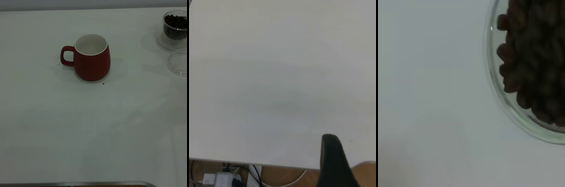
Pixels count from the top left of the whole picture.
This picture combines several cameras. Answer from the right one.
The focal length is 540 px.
how much deeper in the frame is pixel (430, 122) than pixel (543, 150)
Answer in centimetres. around 6.8 centimeters
how much deeper in the frame is pixel (413, 175) than pixel (508, 65)
Answer in centimetres. around 15.2 centimeters
how much deeper in the frame is pixel (425, 102) than pixel (528, 166)
Answer in centimetres. around 6.7 centimeters
